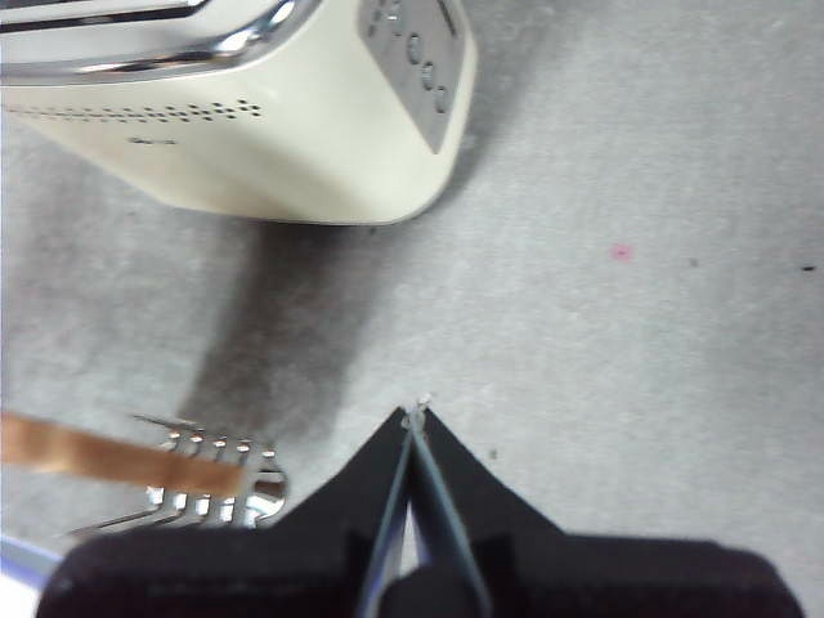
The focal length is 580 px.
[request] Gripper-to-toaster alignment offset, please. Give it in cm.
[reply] Left: 5.8 cm / up: 6.1 cm.
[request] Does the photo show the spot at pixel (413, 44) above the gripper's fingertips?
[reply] Yes.
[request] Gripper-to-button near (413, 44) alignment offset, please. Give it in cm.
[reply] Left: 0.3 cm / up: 8.9 cm.
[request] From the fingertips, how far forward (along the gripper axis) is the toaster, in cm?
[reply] 14.5 cm.
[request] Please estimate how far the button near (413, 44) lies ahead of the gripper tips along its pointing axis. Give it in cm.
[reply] 19.1 cm.
